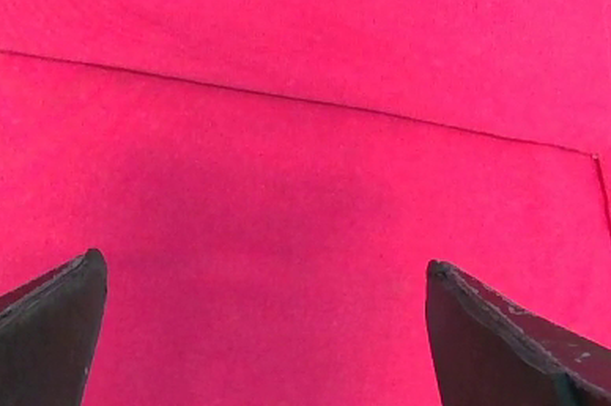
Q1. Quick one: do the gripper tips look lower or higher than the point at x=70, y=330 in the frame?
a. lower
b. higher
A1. b. higher

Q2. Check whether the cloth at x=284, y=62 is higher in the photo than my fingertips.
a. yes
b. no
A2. a. yes

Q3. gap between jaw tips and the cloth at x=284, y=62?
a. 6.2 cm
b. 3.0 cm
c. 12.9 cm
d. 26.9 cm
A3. c. 12.9 cm

